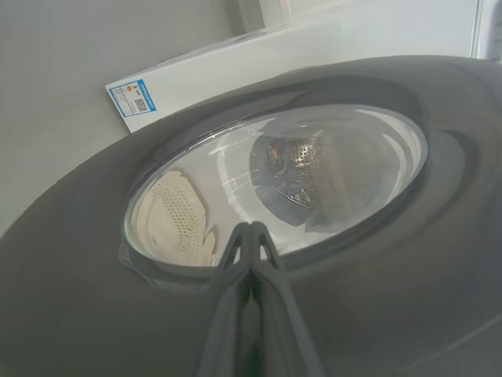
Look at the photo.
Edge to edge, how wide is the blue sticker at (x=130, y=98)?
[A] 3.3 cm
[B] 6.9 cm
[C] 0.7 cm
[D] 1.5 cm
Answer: B
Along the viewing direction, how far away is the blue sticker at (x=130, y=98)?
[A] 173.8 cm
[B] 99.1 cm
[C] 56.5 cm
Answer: C
